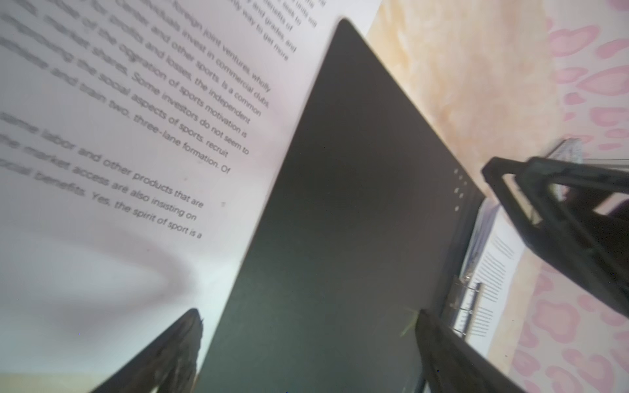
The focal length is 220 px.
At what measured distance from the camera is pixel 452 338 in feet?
0.241

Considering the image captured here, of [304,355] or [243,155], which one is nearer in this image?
[243,155]

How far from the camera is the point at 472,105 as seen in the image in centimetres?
23.0

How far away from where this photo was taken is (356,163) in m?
0.151

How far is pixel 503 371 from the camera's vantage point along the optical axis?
493 mm

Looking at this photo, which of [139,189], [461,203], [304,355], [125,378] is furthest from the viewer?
[461,203]

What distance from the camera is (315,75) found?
4.89 inches

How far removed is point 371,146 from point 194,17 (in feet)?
0.389

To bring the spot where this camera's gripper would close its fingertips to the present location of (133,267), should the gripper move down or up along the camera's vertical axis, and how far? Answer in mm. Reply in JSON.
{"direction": "up", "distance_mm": 23}

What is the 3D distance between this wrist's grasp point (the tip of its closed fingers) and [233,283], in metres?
0.045

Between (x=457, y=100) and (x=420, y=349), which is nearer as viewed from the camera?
(x=420, y=349)

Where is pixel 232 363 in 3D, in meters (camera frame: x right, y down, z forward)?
(-0.042, 0.088, 0.123)

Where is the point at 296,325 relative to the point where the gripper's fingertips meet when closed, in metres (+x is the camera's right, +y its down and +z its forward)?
(-0.006, 0.028, 0.051)

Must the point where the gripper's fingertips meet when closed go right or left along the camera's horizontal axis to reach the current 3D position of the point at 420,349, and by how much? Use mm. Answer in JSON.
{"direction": "right", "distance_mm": 48}

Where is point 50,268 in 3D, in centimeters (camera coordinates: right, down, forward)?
(-9.2, 2.4, 7.9)

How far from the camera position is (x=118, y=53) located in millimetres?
80

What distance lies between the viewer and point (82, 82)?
0.076 metres

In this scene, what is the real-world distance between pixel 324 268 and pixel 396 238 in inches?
3.04

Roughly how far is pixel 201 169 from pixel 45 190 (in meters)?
0.050

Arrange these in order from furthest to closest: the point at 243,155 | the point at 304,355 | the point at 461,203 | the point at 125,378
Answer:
the point at 461,203 → the point at 304,355 → the point at 243,155 → the point at 125,378

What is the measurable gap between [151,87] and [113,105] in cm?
1.4

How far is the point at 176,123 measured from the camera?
0.092 m

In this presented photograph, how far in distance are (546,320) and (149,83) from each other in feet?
2.904

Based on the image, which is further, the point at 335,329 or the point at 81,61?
the point at 335,329

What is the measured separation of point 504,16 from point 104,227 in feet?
1.261

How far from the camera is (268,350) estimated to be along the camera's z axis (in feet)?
0.446

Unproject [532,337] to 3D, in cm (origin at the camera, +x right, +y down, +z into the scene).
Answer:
(58.1, 34.0, 56.5)
